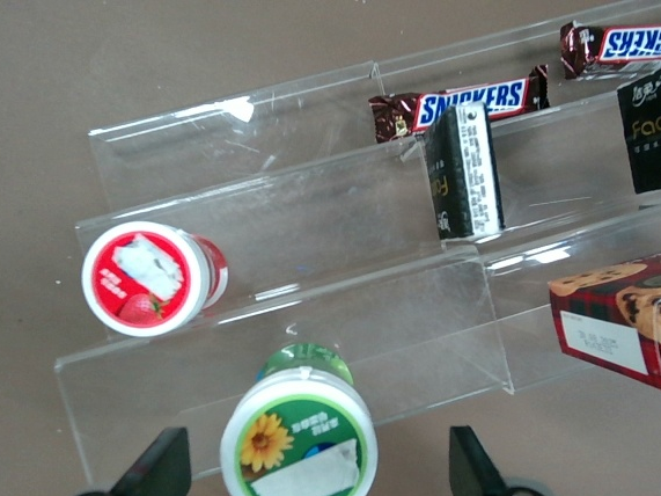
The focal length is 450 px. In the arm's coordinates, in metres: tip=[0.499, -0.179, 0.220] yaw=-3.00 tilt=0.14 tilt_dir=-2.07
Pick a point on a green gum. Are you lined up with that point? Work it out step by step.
Green gum: at (298, 446)
Where the gripper would land: (321, 432)
Offset right in the image ~ -0.008 m
Offset up in the image ~ -0.004 m
Image right, in the arm's axes = (cos(yaw), sin(yaw)) = (cos(-3.00), sin(-3.00)) = (-0.990, -0.141)
Image up, in the arm's axes = (-sin(yaw), cos(yaw)) = (0.141, -0.990)
Move = offset right * image right + offset up * image up = -0.008 * (-0.990, -0.141) + (-0.004) * (0.141, -0.990) = (0.007, 0.005) m
Goal = tip + move = (0.499, -0.179) + (0.007, 0.005) = (0.506, -0.174) m
Length of the move = sqrt(0.007**2 + 0.005**2) = 0.009 m
Lined up (within 0.02 m)? 0.009 < 0.02, so yes
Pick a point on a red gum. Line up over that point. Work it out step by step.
Red gum: at (149, 279)
Where the gripper would land: (321, 432)
Offset right in the image ~ -0.077 m
Offset up in the image ~ 0.054 m
Image right, in the arm's axes = (cos(yaw), sin(yaw)) = (cos(-3.00), sin(-3.00)) = (-0.990, -0.141)
Image up, in the arm's axes = (-sin(yaw), cos(yaw)) = (0.141, -0.990)
Move = offset right * image right + offset up * image up = -0.077 * (-0.990, -0.141) + 0.054 * (0.141, -0.990) = (0.084, -0.043) m
Goal = tip + move = (0.499, -0.179) + (0.084, -0.043) = (0.583, -0.222) m
Length of the move = sqrt(0.084**2 + (-0.043)**2) = 0.094 m
Already lined up (within 0.02 m)? 0.094 >= 0.02, so no
